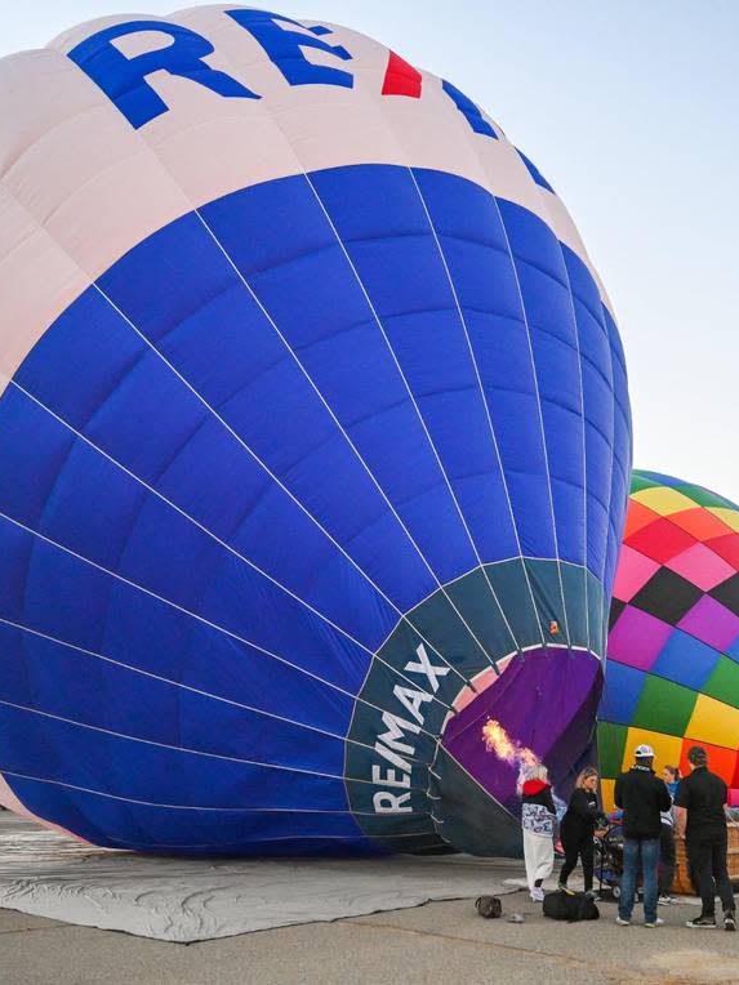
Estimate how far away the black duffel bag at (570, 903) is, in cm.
627.5
